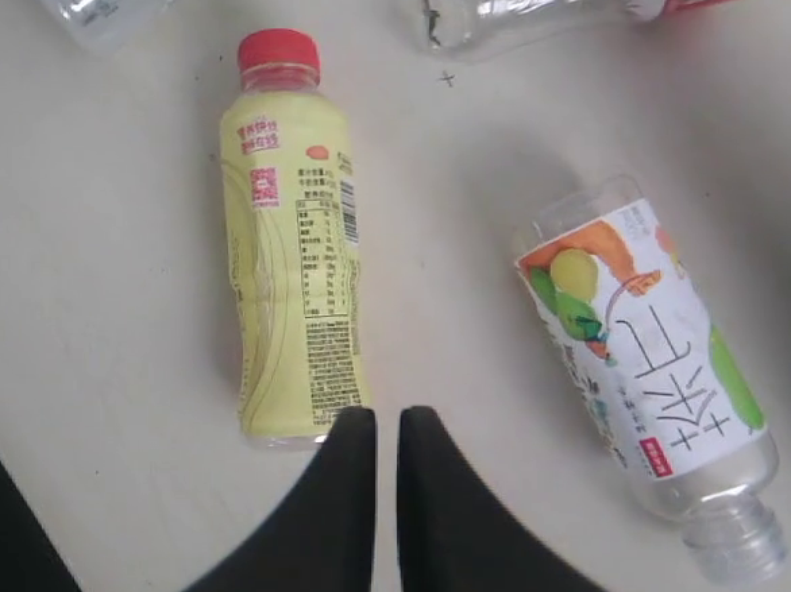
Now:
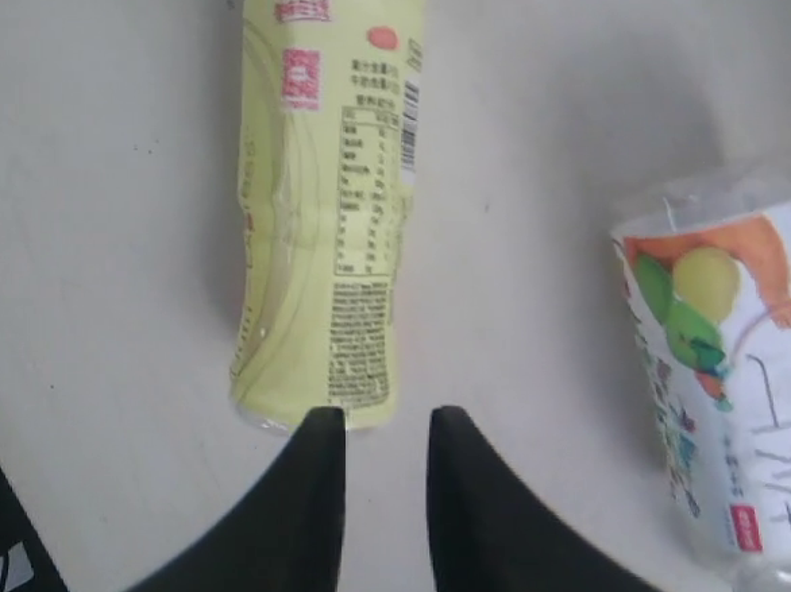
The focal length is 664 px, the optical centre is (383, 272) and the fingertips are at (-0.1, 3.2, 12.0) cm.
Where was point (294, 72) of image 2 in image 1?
[259, 183]
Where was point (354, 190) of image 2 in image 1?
[311, 255]
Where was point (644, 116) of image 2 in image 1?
[521, 179]
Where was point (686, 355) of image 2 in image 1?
[576, 332]
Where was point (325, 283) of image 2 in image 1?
[299, 325]
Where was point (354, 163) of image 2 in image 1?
[309, 236]
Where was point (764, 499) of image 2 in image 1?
[661, 429]
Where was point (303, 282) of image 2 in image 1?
[282, 327]
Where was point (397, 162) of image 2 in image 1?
[342, 234]
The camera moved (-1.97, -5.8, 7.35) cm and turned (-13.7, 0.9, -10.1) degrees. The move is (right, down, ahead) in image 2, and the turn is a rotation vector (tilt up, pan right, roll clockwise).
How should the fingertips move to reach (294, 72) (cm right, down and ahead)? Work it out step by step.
Match in image 1: (259, 183)
Lens distortion: small
With the camera's turn undone = (259, 183) rotated by (13.7, -0.9, 10.1) degrees = (273, -11)
Disparity in y = -11 - 72 = -83 px
Pixels from centre = -11 - 272 = -283 px
Depth = (focal length · move down - pixels from centre · move ahead) / disparity = (664 · (-5.8) - (-283) · 7.35) / (-83) = (-3851.2 - (-2080.05)) / (-83) = -1771.15 / (-83) = 21.3 cm
Right of the camera = (x - centre x) · depth / focal length = (294 - 383) · 21.3 / 664 = -2.9 cm
Down from the camera = (y - centre y) · depth / focal length = (72 - 272) · 21.3 / 664 = -6.4 cm
From the fingertips = (right, down, depth) - fingertips = (-2.9, -6.4, 21.3) - (-0.1, 3.2, 12.0) = (-2.8, -9.6, 9.3) cm
Between the fingers? no
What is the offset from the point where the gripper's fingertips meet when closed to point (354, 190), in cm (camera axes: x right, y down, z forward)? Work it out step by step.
Match in image 1: (311, 255)
Lens distortion: small
With the camera's turn undone = (311, 255) rotated by (13.7, -0.9, 10.1) degrees = (316, 79)
Disparity in y = 79 - 190 = -111 px
Pixels from centre = 79 - 272 = -193 px
Depth = (focal length · move down - pixels from centre · move ahead) / disparity = (664 · (-5.8) - (-193) · 7.35) / (-111) = (-3851.2 - (-1418.55)) / (-111) = -2432.65 / (-111) = 21.9 cm
Right of the camera = (x - centre x) · depth / focal length = (354 - 383) · 21.9 / 664 = -1.0 cm
Down from the camera = (y - centre y) · depth / focal length = (190 - 272) · 21.9 / 664 = -2.7 cm
From the fingertips = (right, down, depth) - fingertips = (-1.0, -2.7, 21.9) - (-0.1, 3.2, 12.0) = (-0.9, -5.9, 9.9) cm
Between the fingers? no
